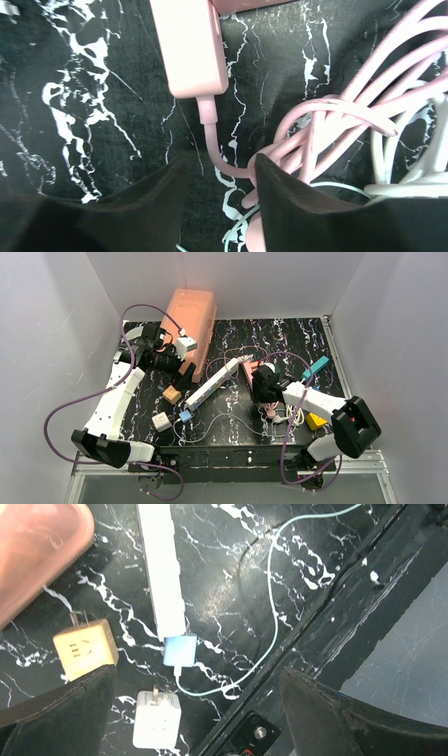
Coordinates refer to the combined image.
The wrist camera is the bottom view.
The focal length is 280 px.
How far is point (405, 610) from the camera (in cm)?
44.7
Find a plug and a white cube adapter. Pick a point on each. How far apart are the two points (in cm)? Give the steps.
Plug: at (180, 650), depth ≈ 36.8 cm
White cube adapter: at (156, 720), depth ≈ 35.1 cm
Difference in the image plane ≈ 9.2 cm
Depth difference = 36.8 - 35.1 = 1.7 cm
Total distance = sqrt(difference in the image plane^2 + depth difference^2) = sqrt(9.2^2 + 1.7^2) = 9.4 cm
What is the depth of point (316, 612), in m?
0.421
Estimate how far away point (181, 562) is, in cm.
36.8
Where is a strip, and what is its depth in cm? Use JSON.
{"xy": [159, 559], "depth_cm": 28.5}
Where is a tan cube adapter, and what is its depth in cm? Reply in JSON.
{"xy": [85, 649], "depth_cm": 31.4}
